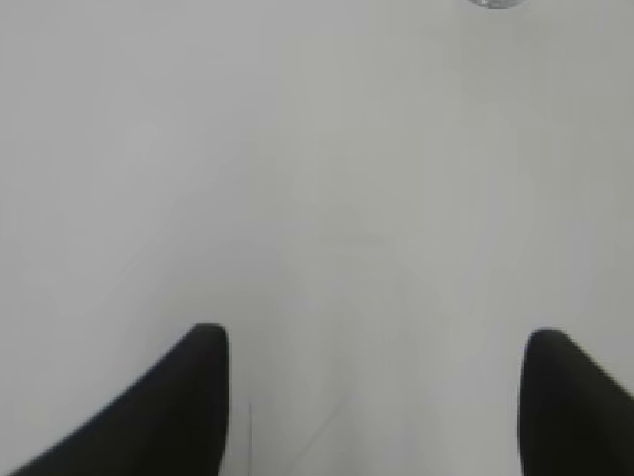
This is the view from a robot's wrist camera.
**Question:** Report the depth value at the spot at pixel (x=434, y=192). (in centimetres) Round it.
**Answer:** 42 cm.

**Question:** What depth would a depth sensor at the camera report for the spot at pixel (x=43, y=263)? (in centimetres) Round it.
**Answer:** 40 cm.

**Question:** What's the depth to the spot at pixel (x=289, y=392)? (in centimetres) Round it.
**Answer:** 35 cm.

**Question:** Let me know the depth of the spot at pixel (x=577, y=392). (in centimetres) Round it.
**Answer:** 10 cm.

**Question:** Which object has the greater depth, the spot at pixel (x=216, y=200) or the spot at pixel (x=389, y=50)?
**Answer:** The spot at pixel (x=389, y=50).

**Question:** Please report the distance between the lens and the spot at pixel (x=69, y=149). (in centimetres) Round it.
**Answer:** 45 cm.

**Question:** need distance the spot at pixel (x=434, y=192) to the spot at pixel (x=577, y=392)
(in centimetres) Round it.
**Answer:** 33 cm.

